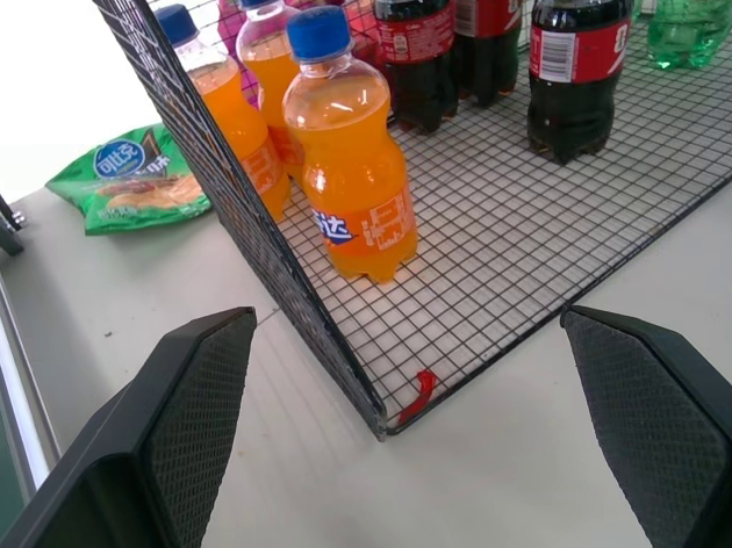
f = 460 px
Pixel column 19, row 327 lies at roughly 35.4 centimeters from the camera.
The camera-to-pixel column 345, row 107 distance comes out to 23.5 centimeters.
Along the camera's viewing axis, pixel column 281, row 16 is 30.2 centimeters out.
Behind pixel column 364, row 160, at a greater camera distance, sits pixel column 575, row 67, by 5.4 centimeters.
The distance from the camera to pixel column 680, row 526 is 6.6 centimeters.
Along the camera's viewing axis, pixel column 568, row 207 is 32.0 centimeters out.
